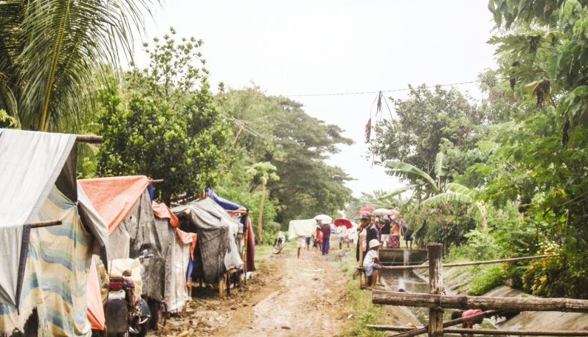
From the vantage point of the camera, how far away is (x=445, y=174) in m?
27.2

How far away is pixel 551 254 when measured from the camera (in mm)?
12124

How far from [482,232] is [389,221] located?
5620 millimetres

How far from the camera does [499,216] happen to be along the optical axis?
2252cm

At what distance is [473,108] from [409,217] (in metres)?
10.0

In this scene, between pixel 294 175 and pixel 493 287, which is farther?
pixel 294 175

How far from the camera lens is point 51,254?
6.58 metres

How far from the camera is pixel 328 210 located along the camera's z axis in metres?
45.2

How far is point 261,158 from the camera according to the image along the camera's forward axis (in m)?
39.7

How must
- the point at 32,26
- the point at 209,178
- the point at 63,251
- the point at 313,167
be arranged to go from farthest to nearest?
the point at 313,167 > the point at 209,178 > the point at 32,26 > the point at 63,251

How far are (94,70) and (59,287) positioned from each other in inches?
150

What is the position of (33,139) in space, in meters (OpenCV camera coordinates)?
(-2.54, -0.29, 5.65)

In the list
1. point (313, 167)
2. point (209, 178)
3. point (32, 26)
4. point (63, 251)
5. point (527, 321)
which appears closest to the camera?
point (63, 251)

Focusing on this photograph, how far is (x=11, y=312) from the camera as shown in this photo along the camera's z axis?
5.51 metres

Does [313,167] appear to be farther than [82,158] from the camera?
Yes

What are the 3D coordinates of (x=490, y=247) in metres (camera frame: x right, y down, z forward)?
(6.41, 2.58, 19.51)

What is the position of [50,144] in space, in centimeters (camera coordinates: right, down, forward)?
(-236, -24, 562)

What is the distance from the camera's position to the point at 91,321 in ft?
24.9

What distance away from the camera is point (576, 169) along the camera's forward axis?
32.2 ft

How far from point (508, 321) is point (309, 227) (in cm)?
2676

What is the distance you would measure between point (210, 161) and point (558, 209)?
7918 millimetres

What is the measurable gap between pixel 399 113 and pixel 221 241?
70.3ft

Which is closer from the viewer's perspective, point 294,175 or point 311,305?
point 311,305
